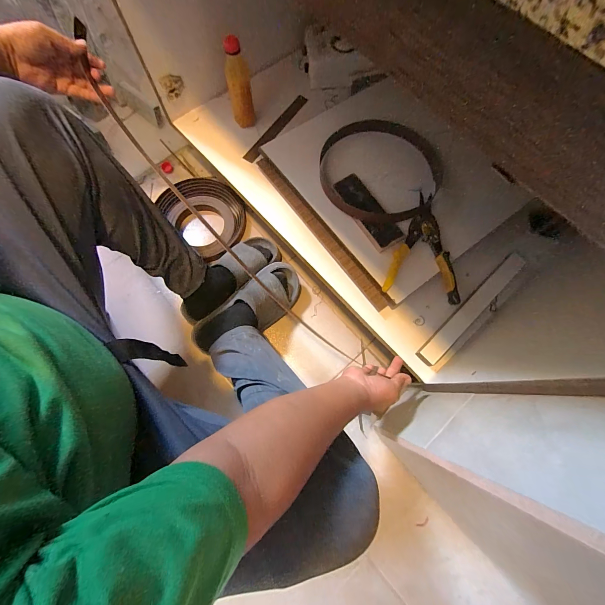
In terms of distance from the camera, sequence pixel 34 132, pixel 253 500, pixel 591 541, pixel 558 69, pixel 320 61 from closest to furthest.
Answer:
pixel 591 541
pixel 253 500
pixel 34 132
pixel 558 69
pixel 320 61

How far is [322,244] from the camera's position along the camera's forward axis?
0.613 metres

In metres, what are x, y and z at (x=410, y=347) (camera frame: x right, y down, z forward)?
(0.214, 0.090, 0.570)

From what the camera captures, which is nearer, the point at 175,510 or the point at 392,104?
the point at 175,510

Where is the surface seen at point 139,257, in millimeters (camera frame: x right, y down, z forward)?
(-301, -84, 526)

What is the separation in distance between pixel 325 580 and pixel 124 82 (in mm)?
1336

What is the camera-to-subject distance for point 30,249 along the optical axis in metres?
0.348

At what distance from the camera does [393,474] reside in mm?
633

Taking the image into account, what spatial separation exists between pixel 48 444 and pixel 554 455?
398mm

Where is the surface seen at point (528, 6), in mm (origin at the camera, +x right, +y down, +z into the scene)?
(88, -116, 112)

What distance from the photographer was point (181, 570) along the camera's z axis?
0.540 ft

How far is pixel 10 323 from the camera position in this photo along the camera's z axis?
0.242 metres

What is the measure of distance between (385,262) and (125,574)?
53.0cm

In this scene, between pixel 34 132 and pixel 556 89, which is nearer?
pixel 34 132

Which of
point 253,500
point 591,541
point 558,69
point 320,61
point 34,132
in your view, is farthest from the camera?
point 320,61

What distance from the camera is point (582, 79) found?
0.512m

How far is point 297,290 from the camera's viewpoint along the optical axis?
698 millimetres

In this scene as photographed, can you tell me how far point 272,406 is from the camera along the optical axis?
327 millimetres

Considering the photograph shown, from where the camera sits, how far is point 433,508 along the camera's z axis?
24.29 inches

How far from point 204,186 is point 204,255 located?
0.668ft

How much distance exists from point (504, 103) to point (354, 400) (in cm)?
67.5

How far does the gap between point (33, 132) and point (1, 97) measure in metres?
0.047

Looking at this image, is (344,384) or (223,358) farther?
(223,358)
